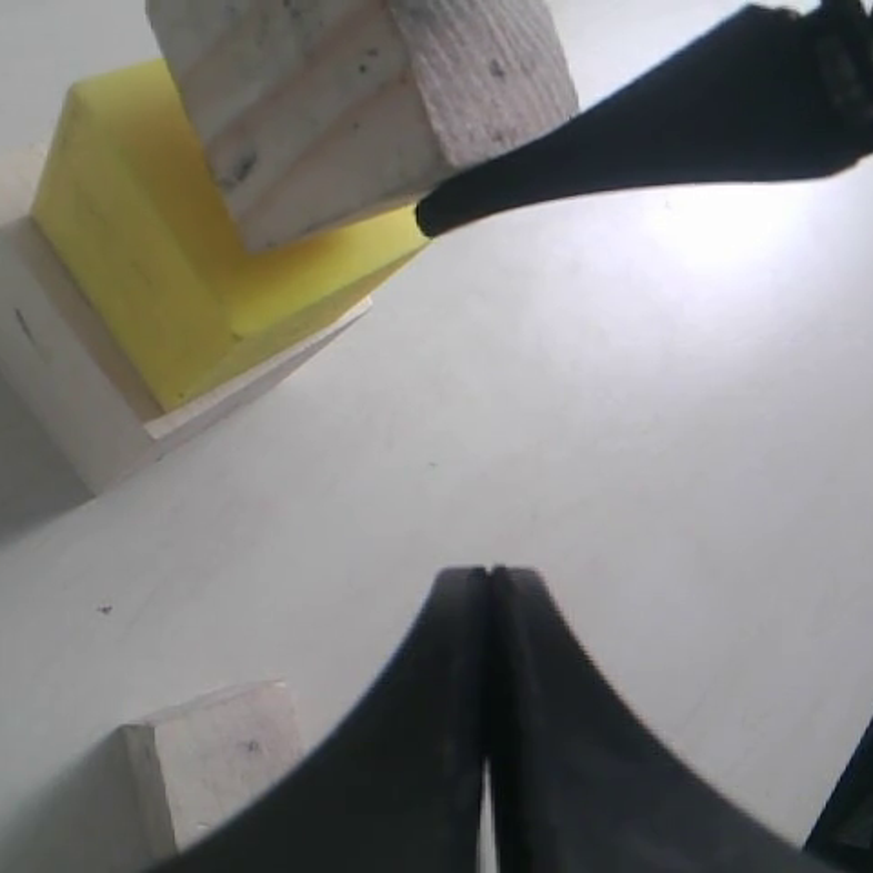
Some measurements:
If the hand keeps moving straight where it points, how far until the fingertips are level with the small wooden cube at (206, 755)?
Still 98 mm.
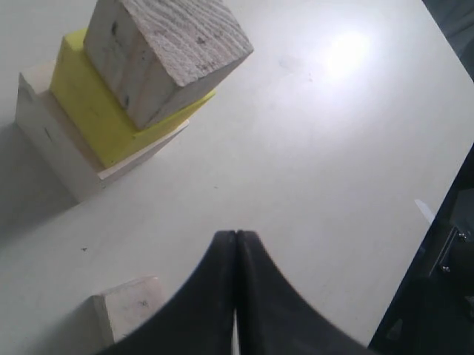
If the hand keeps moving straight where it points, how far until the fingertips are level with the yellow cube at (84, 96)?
Still 93 mm.
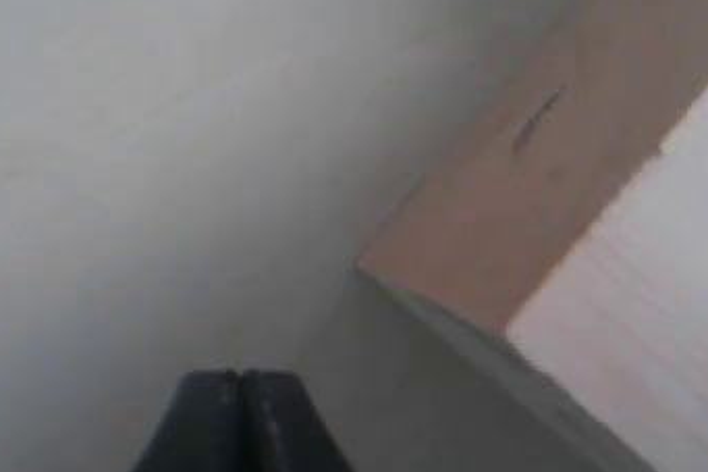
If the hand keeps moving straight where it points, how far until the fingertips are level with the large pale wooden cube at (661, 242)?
Still 32 mm.
